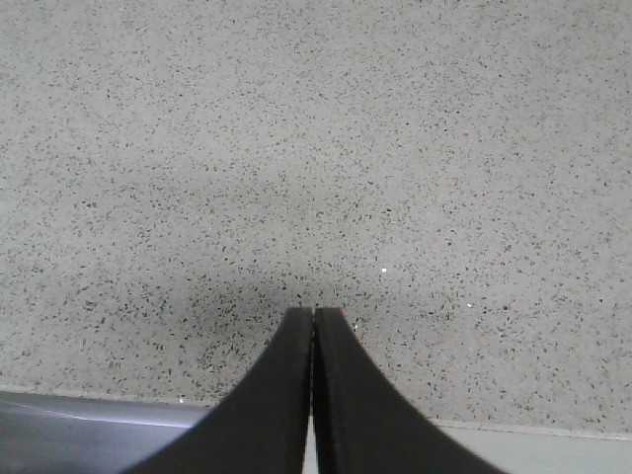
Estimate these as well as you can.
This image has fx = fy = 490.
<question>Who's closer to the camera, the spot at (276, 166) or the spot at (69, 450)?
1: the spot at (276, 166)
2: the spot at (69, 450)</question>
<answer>2</answer>
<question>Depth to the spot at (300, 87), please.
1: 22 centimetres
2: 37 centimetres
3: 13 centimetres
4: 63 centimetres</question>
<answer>2</answer>
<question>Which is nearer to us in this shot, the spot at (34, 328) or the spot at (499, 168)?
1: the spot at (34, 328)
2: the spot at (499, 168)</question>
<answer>1</answer>
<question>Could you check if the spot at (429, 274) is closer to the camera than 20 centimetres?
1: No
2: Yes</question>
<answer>1</answer>
